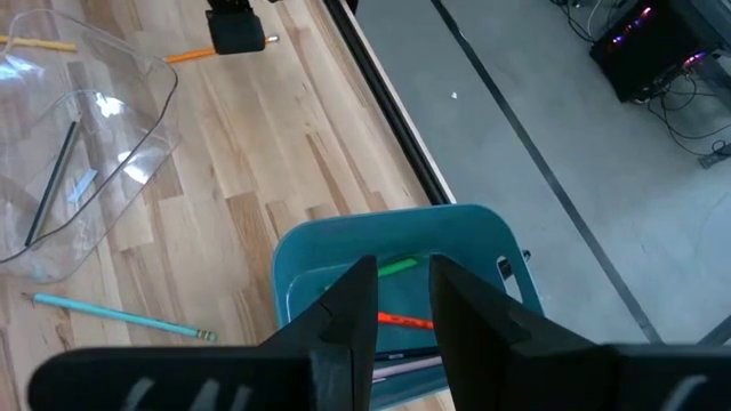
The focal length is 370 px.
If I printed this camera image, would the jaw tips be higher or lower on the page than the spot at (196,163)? Lower
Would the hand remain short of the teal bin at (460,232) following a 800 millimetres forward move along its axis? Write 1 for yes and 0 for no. 0
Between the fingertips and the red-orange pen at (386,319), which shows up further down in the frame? The red-orange pen at (386,319)
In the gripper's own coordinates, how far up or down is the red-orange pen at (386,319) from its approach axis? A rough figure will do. Down 9 inches
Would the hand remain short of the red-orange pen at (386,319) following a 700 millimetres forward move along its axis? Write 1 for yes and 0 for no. 0
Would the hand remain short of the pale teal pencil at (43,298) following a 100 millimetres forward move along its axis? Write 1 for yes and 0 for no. 1
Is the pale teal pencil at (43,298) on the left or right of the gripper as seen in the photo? Left
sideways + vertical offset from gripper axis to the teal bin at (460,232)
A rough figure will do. Right 4 inches, down 6 inches
